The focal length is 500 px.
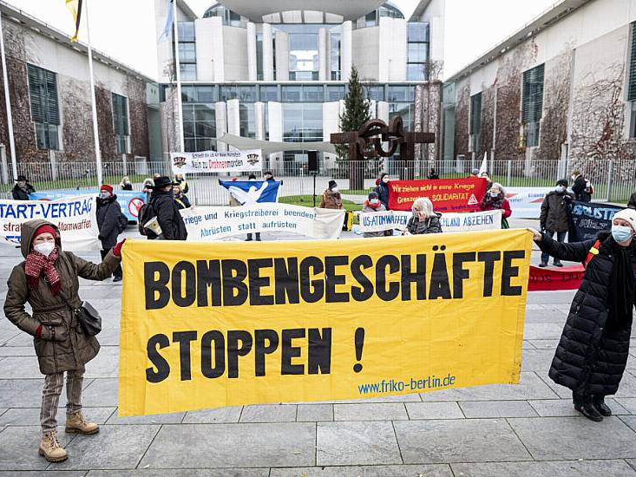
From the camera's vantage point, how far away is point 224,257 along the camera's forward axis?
12.8ft

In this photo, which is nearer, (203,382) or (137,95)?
(203,382)

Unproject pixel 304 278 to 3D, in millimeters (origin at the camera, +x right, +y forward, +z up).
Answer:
(-110, 3963, -321)

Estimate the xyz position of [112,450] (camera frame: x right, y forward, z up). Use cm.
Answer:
(-162, 394, -168)

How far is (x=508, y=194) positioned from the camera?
56.9 feet

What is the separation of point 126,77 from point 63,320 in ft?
180

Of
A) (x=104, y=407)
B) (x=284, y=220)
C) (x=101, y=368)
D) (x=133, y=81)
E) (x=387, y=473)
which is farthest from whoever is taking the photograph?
(x=133, y=81)

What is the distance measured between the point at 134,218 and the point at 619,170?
23777 millimetres

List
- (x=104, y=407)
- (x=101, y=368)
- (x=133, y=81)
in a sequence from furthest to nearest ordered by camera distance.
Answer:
(x=133, y=81) → (x=101, y=368) → (x=104, y=407)

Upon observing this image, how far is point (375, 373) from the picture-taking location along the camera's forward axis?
13.2 ft

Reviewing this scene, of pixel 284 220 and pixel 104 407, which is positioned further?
pixel 284 220

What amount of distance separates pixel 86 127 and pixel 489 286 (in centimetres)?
4723

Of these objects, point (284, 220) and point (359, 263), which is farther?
point (284, 220)

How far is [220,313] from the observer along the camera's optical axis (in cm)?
390

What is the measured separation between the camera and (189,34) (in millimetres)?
57553

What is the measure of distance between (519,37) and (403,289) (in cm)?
4434

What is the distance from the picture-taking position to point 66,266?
382 centimetres

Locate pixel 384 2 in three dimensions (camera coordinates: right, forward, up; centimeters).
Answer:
(799, 5960, 2827)

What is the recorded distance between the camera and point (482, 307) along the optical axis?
414 cm

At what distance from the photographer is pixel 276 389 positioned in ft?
13.0

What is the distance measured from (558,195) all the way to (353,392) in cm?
832

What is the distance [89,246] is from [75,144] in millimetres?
38329

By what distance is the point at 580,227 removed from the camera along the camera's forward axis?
937 cm
